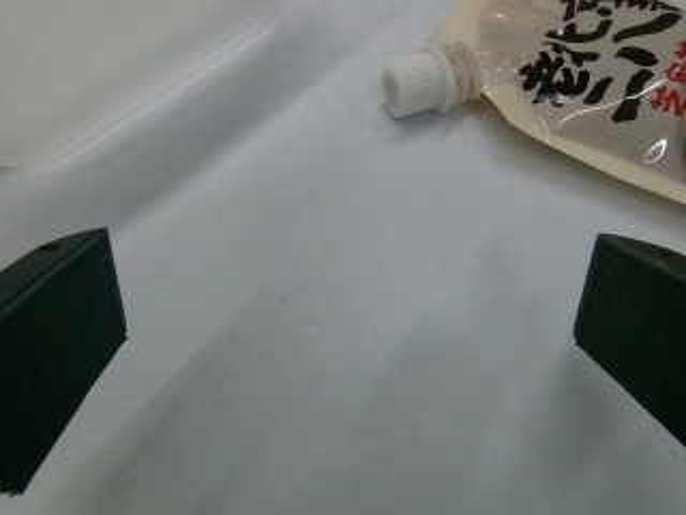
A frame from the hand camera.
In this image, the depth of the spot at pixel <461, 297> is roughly 13 centimeters.
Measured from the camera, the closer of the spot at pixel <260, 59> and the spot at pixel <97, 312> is the spot at pixel <97, 312>.
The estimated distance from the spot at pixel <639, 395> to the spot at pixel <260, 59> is 16 centimeters.
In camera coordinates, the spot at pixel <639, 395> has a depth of 8 centimeters.
